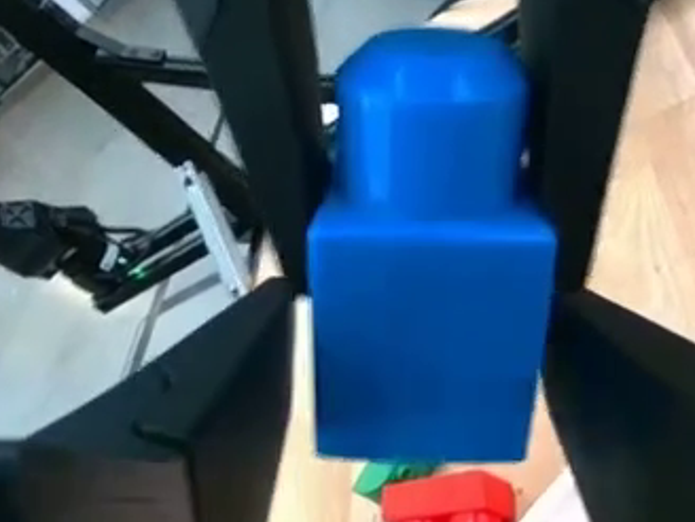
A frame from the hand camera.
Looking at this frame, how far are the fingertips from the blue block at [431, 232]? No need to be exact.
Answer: Close to 0.03 metres.
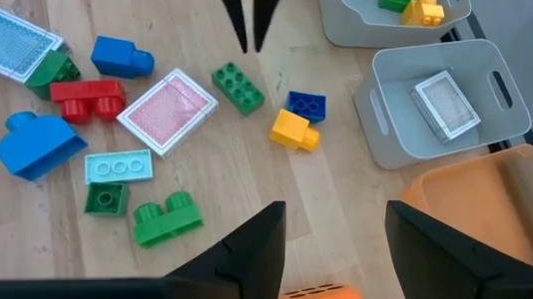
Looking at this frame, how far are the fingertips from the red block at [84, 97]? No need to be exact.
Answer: Close to 0.34 metres.
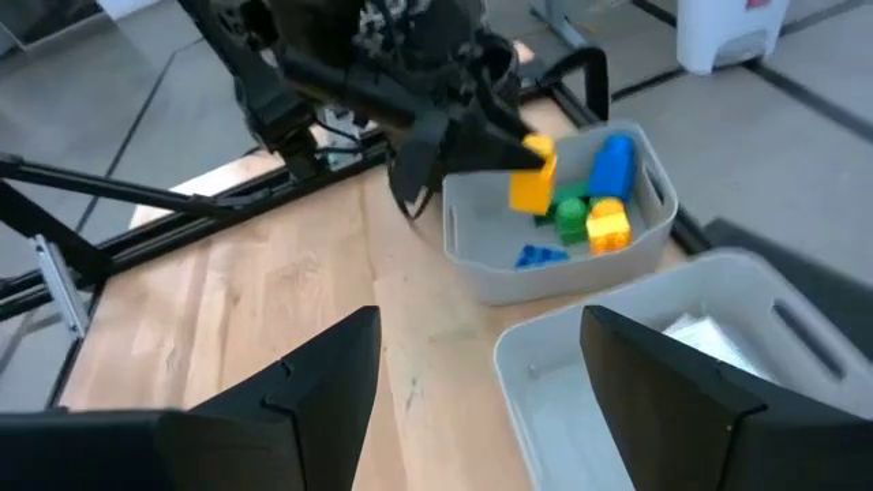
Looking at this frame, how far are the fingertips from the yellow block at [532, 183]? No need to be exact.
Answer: Close to 0.26 metres.
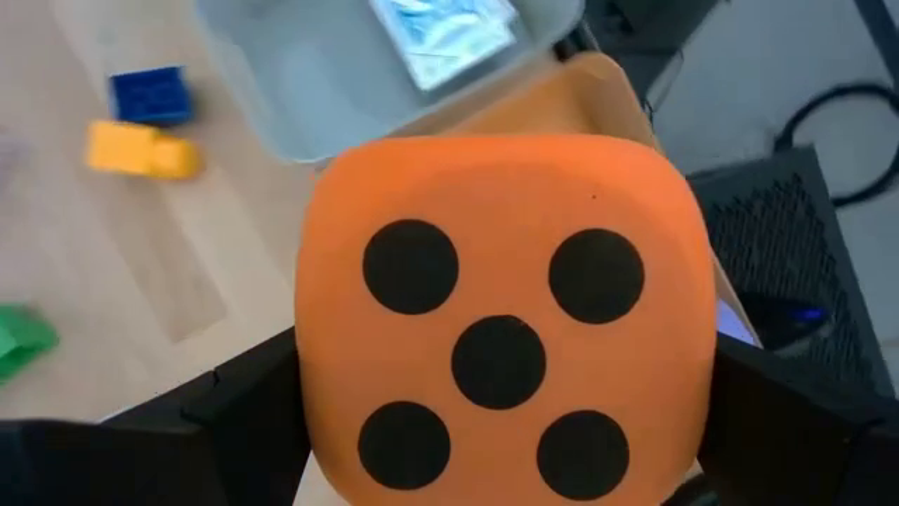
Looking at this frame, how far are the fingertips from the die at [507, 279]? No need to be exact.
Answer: Close to 0.04 metres.
